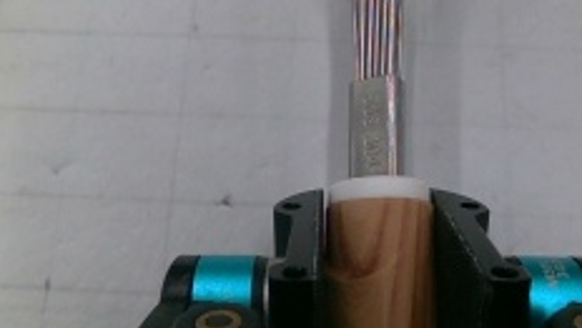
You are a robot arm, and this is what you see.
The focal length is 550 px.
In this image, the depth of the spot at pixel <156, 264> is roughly 0.113m.
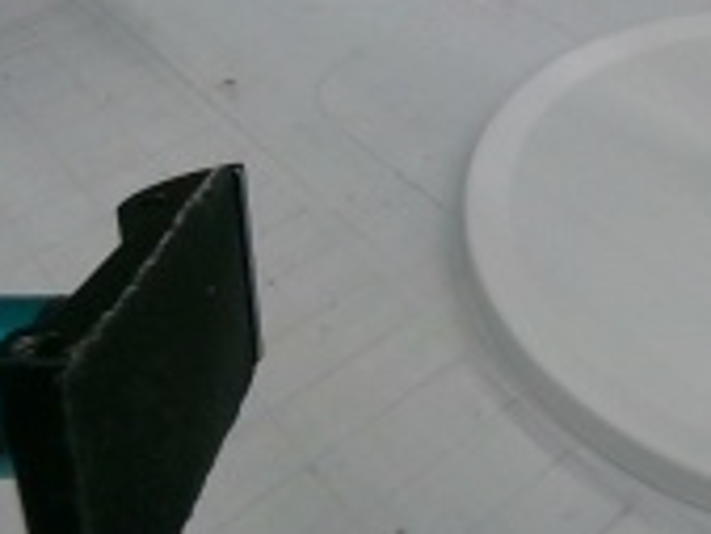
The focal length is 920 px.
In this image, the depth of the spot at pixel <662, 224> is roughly 0.249m.
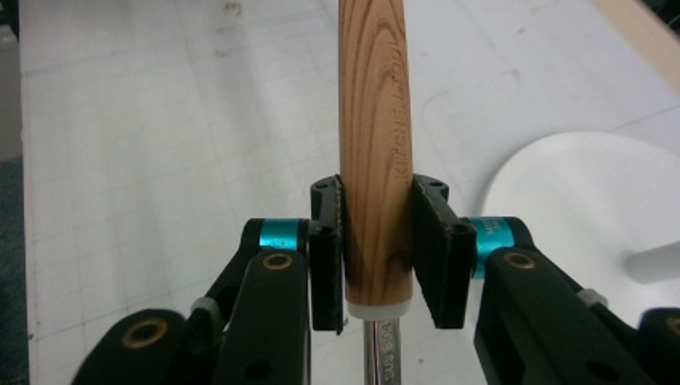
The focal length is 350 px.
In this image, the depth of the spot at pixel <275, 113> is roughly 0.264m.
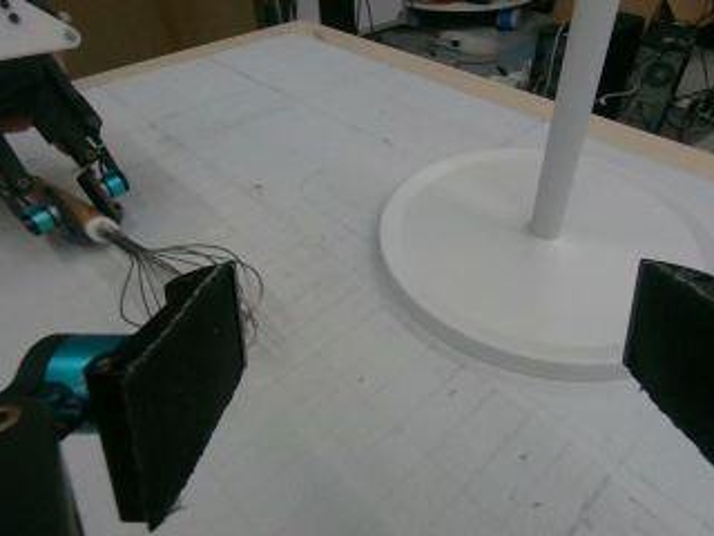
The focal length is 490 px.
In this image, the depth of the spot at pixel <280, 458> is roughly 0.210m.
